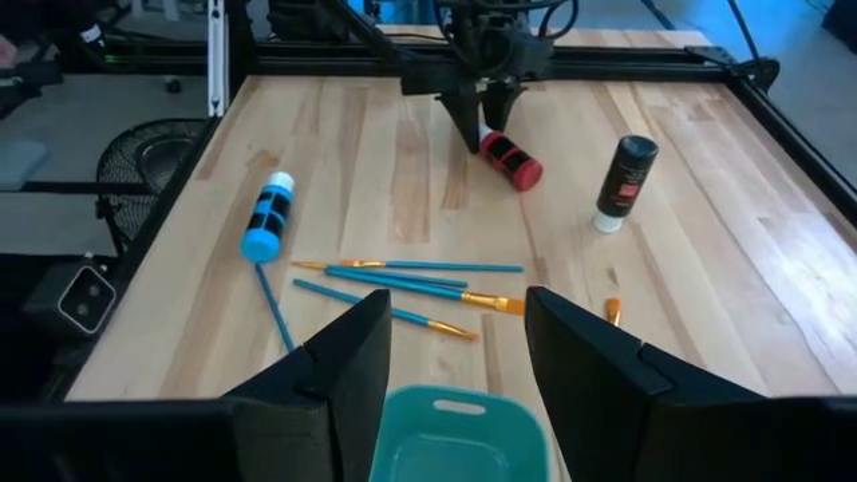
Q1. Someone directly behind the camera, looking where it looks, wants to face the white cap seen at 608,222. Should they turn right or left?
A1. right

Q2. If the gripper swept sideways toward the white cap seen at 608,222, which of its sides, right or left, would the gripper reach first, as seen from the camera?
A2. left

